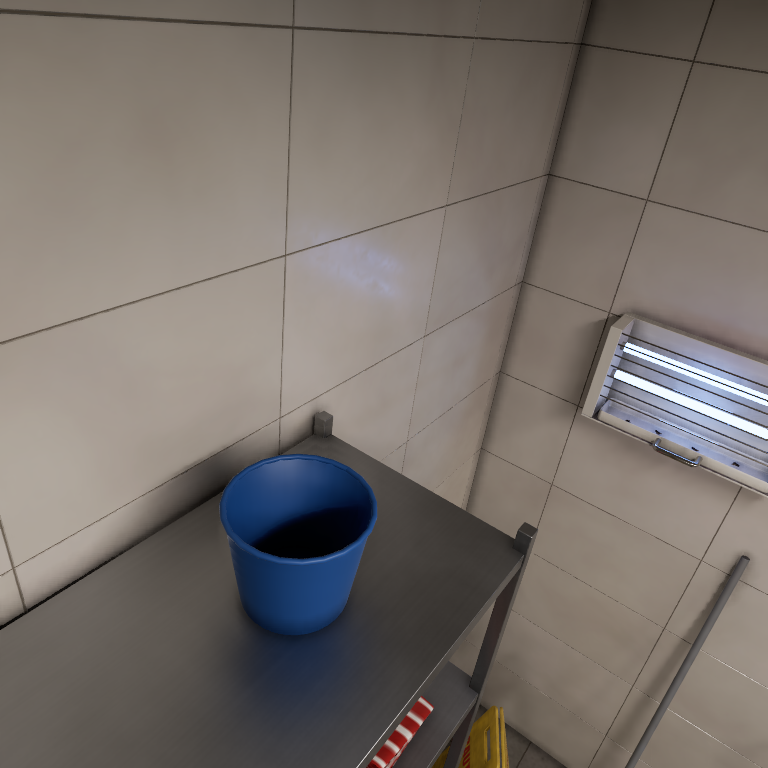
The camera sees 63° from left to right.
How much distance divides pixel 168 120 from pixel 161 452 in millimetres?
443

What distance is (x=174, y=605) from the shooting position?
2.723ft

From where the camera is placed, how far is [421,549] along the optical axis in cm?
96.4

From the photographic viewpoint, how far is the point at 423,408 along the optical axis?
5.172ft

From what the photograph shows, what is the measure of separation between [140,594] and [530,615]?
1.721 m

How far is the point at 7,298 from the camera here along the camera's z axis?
63.1 centimetres

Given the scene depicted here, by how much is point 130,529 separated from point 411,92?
80.6cm

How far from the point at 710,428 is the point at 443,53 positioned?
111.4cm

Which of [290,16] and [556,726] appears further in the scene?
[556,726]

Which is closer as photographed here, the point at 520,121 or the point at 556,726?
the point at 520,121

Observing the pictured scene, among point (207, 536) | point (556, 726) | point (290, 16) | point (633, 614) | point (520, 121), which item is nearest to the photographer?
point (290, 16)

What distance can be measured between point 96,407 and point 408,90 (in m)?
0.683

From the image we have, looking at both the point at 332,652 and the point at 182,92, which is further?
the point at 332,652

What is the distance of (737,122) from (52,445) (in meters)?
1.434

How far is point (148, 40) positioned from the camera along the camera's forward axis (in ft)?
2.103

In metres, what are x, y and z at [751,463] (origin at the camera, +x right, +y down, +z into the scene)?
(0.901, 0.195, 1.541)

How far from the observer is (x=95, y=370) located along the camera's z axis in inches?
29.49

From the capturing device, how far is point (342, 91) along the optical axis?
89.5 centimetres

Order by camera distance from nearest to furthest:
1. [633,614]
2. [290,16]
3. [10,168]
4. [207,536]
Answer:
[10,168] < [290,16] < [207,536] < [633,614]

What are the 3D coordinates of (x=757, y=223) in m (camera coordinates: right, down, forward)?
(0.822, -0.353, 1.383)

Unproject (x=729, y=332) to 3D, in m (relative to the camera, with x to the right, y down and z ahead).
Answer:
(0.824, -0.123, 1.499)

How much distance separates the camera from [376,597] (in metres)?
0.878

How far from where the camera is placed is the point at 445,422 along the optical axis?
68.38 inches
